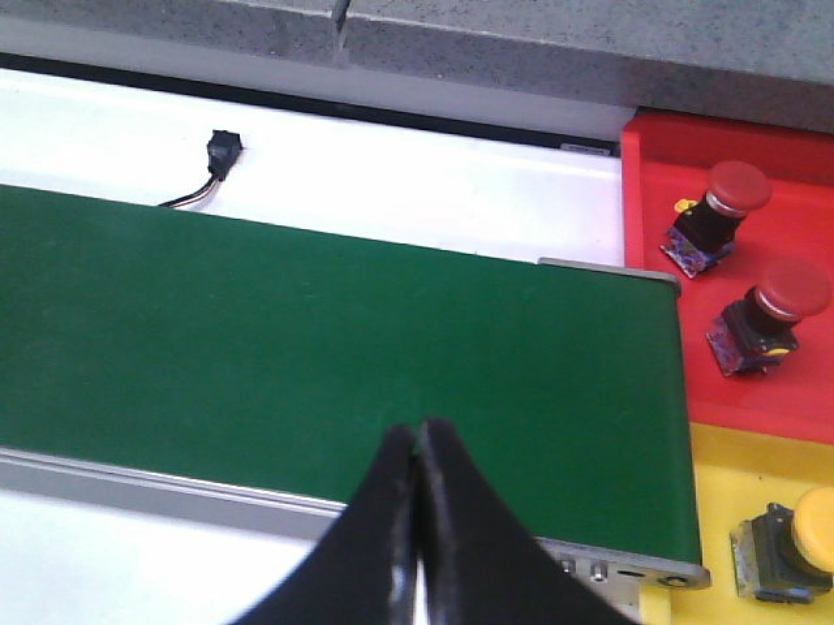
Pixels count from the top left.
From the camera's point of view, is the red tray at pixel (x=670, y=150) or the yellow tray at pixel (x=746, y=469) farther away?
the red tray
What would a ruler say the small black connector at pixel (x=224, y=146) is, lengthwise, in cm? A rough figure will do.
3 cm
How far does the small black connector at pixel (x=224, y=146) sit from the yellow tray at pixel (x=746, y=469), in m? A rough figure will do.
0.41 m
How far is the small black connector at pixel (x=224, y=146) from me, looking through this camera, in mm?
482 mm
